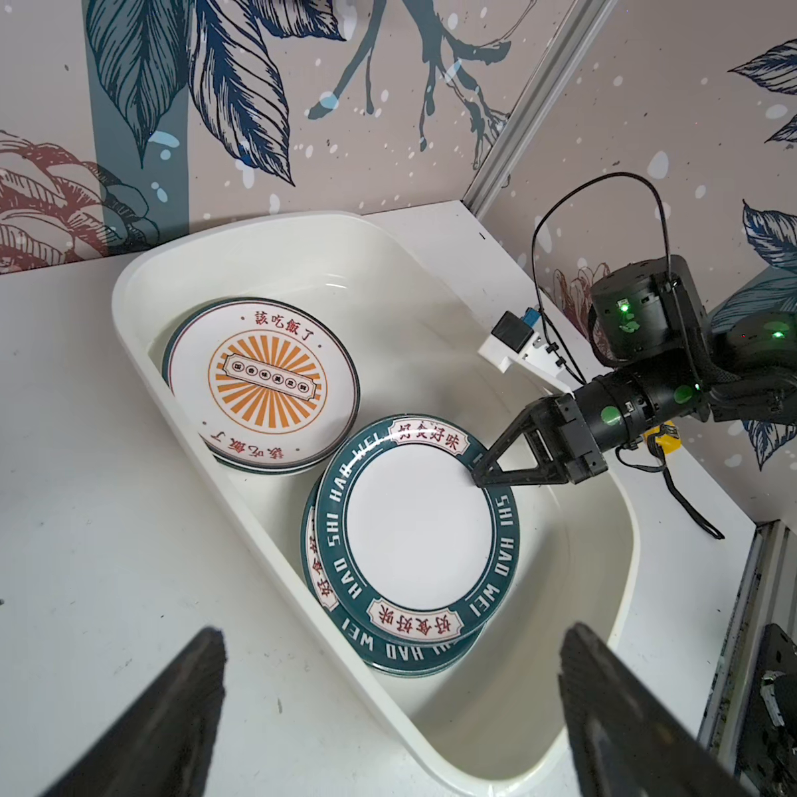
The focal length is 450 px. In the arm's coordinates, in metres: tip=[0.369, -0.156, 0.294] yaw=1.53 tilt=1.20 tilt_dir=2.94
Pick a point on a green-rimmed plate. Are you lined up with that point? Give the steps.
Green-rimmed plate: at (405, 659)
Going straight down, the gripper lands at: (226, 744)
Error right in the picture ≈ 0.116 m
Error up in the picture ≈ 0.050 m
Picture right, in the arm's axes = (cos(yaw), sin(yaw)) = (cos(1.53), sin(1.53)) = (0.041, 0.999)
Picture up, in the arm's axes = (-sin(yaw), cos(yaw)) = (-0.999, 0.041)
Move = error right · picture right + error up · picture up = 0.116 · (0.041, 0.999) + 0.050 · (-0.999, 0.041) = (-0.045, 0.118) m
Goal = tip + move = (0.369, -0.156) + (-0.045, 0.118) = (0.324, -0.038) m
Distance to move = √((-0.045)² + 0.118²) = 0.126 m
Lined up (within 0.02 m)? 0.126 ≥ 0.02, so no
